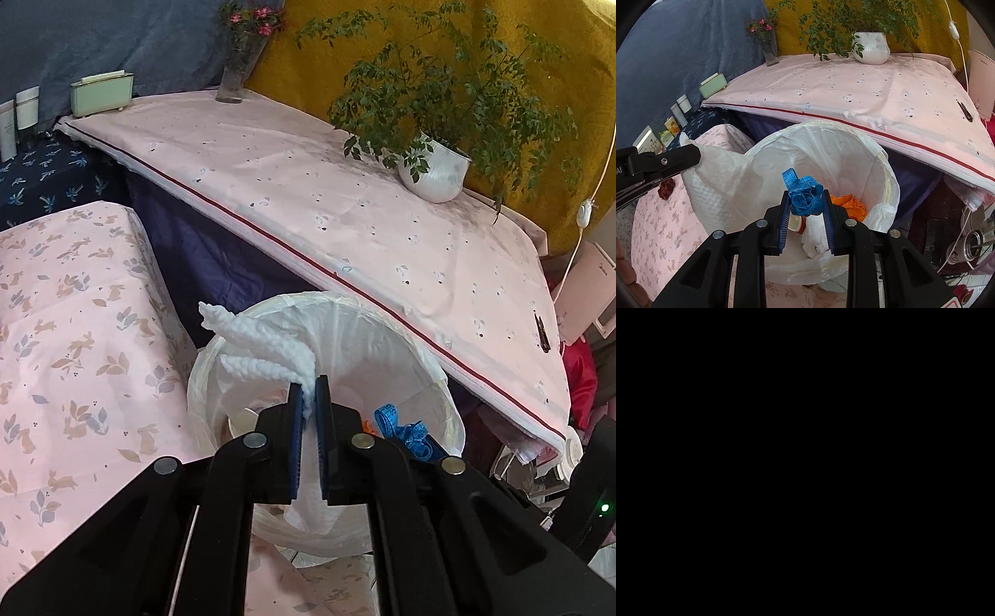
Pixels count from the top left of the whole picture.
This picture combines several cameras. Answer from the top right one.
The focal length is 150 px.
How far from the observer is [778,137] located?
27.6 centimetres

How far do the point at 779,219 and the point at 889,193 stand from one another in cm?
12.3

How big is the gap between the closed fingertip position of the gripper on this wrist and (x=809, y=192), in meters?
0.021

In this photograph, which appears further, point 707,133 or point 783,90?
point 707,133

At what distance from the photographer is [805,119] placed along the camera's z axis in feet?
0.943

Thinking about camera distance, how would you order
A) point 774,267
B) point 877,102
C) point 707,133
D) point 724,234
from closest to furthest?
point 724,234 < point 774,267 < point 877,102 < point 707,133

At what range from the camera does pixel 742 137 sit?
0.509 meters

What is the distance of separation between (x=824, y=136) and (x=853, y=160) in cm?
7.1

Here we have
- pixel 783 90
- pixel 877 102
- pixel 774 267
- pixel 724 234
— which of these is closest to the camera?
pixel 724 234

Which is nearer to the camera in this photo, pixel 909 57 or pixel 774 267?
pixel 774 267

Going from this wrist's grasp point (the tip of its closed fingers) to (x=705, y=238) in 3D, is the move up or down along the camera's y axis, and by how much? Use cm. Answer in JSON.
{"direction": "down", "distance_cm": 9.0}

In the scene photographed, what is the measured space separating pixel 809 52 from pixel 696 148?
108.8cm

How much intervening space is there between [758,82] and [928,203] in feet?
2.731

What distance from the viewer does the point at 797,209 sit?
108 mm

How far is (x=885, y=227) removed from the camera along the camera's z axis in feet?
0.383

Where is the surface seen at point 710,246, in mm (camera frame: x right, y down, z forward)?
(-48, 44, 52)

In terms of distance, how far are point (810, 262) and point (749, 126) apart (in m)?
0.840

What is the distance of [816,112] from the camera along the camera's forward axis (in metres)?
0.266

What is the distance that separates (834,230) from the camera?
0.239 ft

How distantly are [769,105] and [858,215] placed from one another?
0.324m

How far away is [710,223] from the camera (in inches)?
4.71

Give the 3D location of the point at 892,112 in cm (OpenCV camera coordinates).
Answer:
(14.5, -7.9, 20.8)

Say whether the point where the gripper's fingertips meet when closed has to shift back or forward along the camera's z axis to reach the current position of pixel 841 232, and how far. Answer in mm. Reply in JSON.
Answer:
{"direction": "back", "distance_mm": 57}

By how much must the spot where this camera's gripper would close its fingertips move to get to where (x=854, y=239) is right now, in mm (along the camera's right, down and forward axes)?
(23, 4, -66)

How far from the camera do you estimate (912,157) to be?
17.6cm

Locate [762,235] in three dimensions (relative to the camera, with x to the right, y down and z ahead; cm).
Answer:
(-2.4, 4.1, 7.0)

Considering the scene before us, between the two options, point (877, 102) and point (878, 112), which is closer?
point (878, 112)
